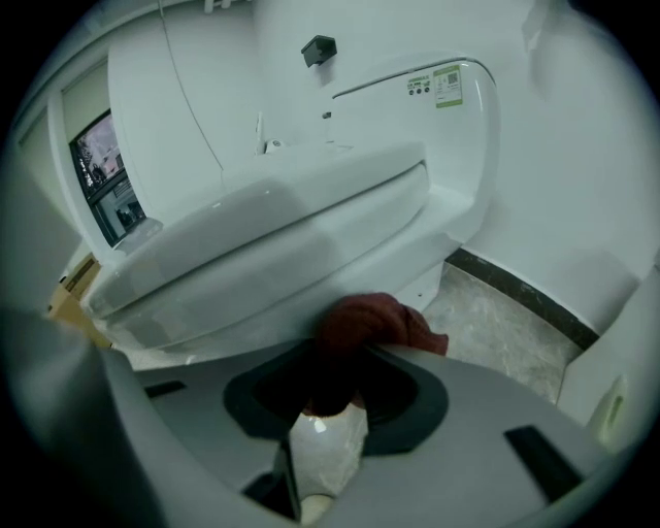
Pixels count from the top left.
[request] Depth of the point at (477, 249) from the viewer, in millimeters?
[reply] around 477 mm
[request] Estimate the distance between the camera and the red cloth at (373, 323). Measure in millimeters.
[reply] around 92 mm
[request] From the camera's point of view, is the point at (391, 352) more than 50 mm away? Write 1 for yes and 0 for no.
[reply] 1
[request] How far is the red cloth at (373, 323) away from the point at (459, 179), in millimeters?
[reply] around 244 mm
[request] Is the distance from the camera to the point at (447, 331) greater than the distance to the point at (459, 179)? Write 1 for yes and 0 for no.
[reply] 1
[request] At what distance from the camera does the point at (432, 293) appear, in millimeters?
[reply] around 498 mm
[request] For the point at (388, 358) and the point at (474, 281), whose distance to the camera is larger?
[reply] the point at (474, 281)
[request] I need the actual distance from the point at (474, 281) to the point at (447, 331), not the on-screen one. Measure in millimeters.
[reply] around 282 mm
